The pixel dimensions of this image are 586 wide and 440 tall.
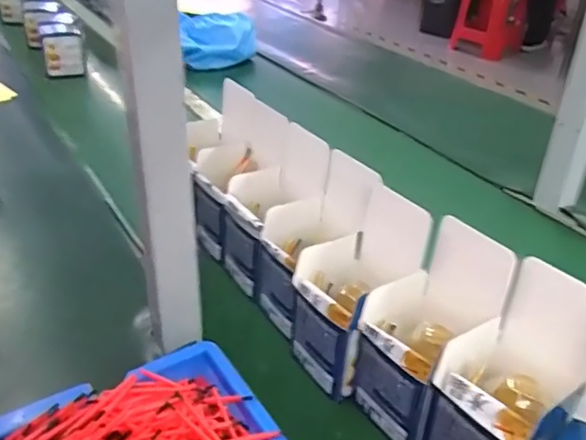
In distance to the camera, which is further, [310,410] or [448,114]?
[448,114]

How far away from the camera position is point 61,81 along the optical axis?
136.4 cm

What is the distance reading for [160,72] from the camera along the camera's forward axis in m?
0.435

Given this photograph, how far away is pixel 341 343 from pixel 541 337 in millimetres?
168

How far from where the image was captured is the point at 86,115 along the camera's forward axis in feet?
4.577

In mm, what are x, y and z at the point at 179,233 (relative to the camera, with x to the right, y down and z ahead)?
(-101, 12, 513)

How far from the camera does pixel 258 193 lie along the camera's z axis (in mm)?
703

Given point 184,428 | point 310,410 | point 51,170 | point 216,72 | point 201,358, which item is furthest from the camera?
point 216,72

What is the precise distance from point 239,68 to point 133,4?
3.412ft

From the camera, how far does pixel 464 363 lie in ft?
1.573

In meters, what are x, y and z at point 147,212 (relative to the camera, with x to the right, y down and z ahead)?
(-0.124, -0.007, 0.496)

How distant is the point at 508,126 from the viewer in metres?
1.108

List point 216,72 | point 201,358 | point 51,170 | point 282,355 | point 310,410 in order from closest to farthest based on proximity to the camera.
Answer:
1. point 201,358
2. point 310,410
3. point 282,355
4. point 51,170
5. point 216,72

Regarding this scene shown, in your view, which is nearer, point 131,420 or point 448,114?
point 131,420

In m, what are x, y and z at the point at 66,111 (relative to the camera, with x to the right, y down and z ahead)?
(-0.535, -0.255, 1.369)

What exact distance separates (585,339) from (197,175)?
467mm

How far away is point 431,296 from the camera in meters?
0.546

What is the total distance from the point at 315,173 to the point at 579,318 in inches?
12.63

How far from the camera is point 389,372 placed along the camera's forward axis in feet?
1.623

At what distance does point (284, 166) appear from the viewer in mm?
705

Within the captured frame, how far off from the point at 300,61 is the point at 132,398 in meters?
1.152

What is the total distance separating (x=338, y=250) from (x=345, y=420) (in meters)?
0.164

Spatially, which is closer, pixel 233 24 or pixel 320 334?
pixel 320 334
